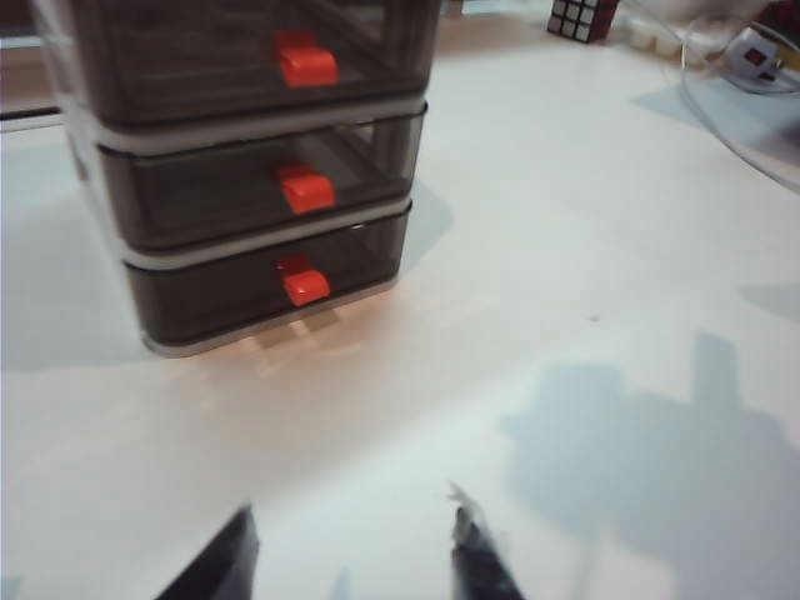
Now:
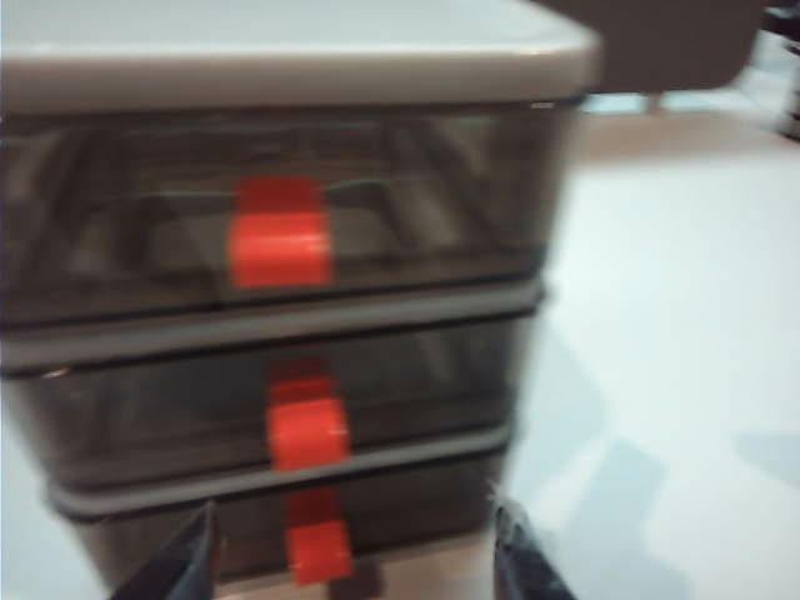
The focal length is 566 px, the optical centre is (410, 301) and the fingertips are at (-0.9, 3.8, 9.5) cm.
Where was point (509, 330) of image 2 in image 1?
[409, 126]
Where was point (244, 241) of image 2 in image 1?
[292, 59]
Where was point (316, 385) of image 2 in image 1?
[305, 167]
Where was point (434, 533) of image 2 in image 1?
[365, 282]
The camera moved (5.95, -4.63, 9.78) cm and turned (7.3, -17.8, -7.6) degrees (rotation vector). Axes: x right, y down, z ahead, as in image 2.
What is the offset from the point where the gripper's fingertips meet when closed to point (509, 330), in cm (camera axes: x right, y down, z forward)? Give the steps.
Match in image 1: (409, 126)
Lens distortion: small
Corrected for the turn = (409, 126) rotated by (-7.3, 17.8, 7.6) degrees = (607, 209)
Disparity in y = 209 − 330 = -121 px
Pixels from centre = 209 − 301 = -92 px
Depth = (focal length × move down − pixels from centre × move ahead) ÷ disparity = (566 × (-4.63) − (-92) × 9.78) ÷ (-121) = (-2620.58 − (-899.76)) ÷ (-121) = -1720.82 ÷ (-121) = 14.2 cm
Right of the camera = (x − centre x) × depth ÷ focal length = (509 − 410) × 14.2 ÷ 566 = 2.5 cm
Down from the camera = (y − centre y) × depth ÷ focal length = (330 − 301) × 14.2 ÷ 566 = 0.7 cm
Offset = (right, down, depth) − fingertips = (2.5, 0.7, 14.2) − (-0.9, 3.8, 9.5) = (3.4, -3.1, 4.7) cm
Would the fingertips close on that exact spot? no
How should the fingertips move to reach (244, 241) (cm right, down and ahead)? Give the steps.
Match in image 1: (292, 59)
Lens distortion: small
Corrected for the turn = (292, 59) rotated by (-7.3, 17.8, 7.6) degrees = (497, 141)
Disparity in x = 497 − 244 = 253 px
Pixels from centre = 497 − 410 = 87 px
Depth = (focal length × move right − pixels from centre × move ahead) ÷ disparity = (566 × 5.95 − 87 × 9.78) ÷ 253 = (3367.7 − 850.86) ÷ 253 = 2516.84 ÷ 253 = 9.9 cm
Right of the camera = (x − centre x) × depth ÷ focal length = (244 − 410) × 9.9 ÷ 566 = -2.9 cm
Down from the camera = (y − centre y) × depth ÷ focal length = (241 − 301) × 9.9 ÷ 566 = -1.0 cm
Offset = (right, down, depth) − fingertips = (-2.9, -1.0, 9.9) − (-0.9, 3.8, 9.5) = (-2.0, -4.8, 0.4) cm
Would the fingertips close on that exact spot? no
